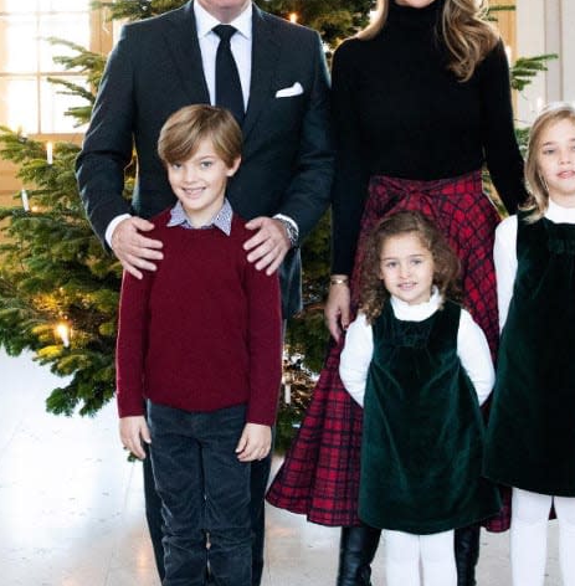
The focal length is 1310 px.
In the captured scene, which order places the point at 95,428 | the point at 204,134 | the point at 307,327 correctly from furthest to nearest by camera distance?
the point at 95,428
the point at 307,327
the point at 204,134

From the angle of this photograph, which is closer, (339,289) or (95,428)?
(339,289)

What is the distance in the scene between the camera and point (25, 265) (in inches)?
153

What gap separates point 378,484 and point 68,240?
4.90ft

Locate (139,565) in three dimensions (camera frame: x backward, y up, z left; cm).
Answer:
(-348, -72, 39)

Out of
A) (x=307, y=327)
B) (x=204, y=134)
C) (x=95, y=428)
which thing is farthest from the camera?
(x=95, y=428)

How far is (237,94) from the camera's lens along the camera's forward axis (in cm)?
281

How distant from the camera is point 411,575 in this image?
265 cm

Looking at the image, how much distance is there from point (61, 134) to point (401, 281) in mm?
7912

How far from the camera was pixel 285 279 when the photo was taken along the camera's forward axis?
288 cm

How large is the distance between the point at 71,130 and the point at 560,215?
7.92 m

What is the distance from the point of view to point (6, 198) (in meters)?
10.1

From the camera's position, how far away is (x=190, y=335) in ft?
8.51

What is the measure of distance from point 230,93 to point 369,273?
0.51 metres

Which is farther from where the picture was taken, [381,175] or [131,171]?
[131,171]

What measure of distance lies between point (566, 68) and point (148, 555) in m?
7.29

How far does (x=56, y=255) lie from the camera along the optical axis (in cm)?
379

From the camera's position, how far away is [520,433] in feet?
8.63

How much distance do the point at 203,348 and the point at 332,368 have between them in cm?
36

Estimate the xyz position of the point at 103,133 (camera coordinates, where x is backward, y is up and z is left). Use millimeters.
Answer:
(-2800, 343, 395)

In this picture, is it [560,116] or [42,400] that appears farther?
[42,400]

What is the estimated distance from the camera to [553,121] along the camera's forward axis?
264cm

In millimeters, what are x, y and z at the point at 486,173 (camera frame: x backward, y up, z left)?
(-4038, 371, -615)
